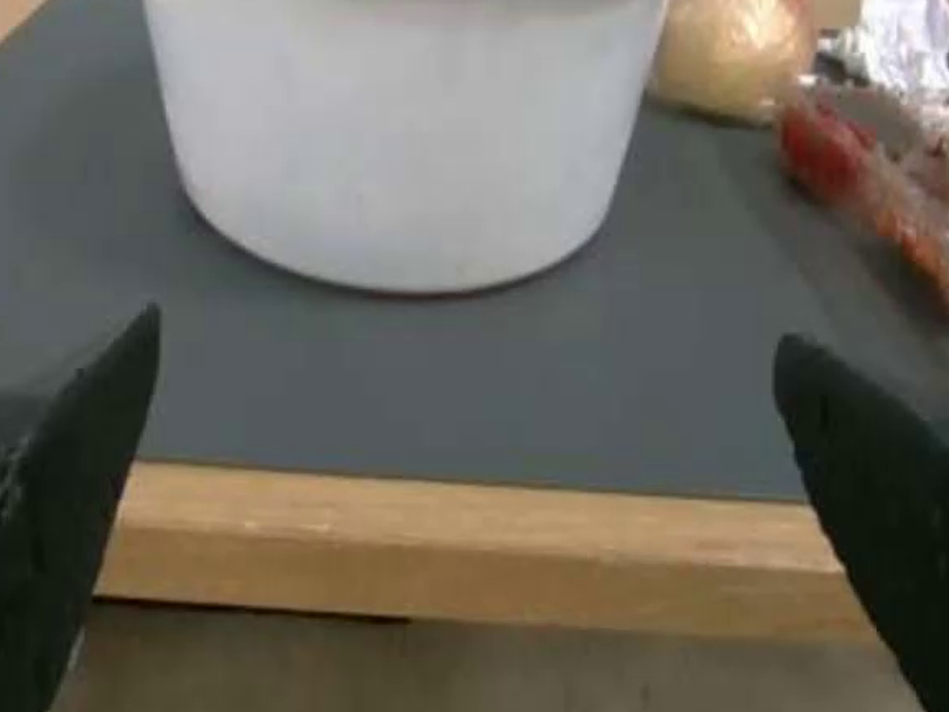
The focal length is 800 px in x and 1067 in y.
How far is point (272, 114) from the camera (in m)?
0.268
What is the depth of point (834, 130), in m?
0.347
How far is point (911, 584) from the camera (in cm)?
9.6
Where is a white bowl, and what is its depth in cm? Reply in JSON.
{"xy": [405, 20], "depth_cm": 24.2}
